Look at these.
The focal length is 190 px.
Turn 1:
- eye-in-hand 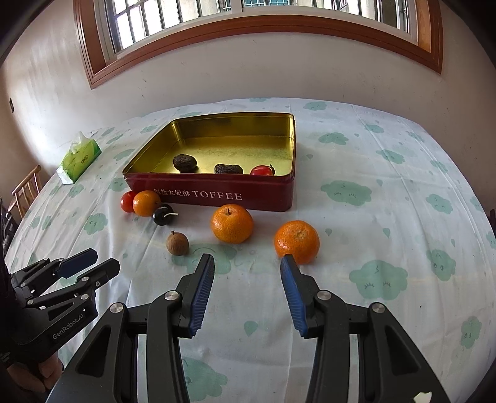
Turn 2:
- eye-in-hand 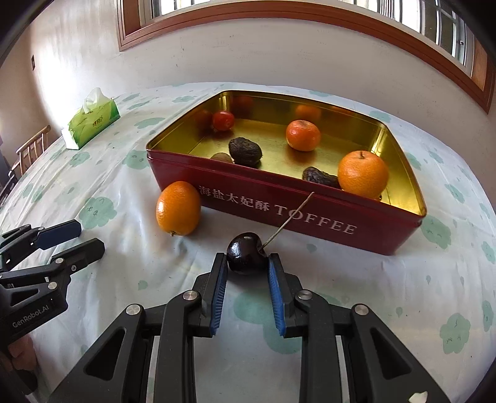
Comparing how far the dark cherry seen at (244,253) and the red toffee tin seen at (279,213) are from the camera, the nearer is the dark cherry.
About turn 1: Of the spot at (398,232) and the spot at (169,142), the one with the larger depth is the spot at (169,142).
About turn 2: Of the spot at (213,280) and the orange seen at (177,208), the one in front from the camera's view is the spot at (213,280).
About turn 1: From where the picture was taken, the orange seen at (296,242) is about 15.7 cm away.
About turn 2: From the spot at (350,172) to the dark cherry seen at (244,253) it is 9.4 cm.
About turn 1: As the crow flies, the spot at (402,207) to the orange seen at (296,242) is 17.7 cm.
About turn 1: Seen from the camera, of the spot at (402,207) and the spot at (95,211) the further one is the spot at (95,211).
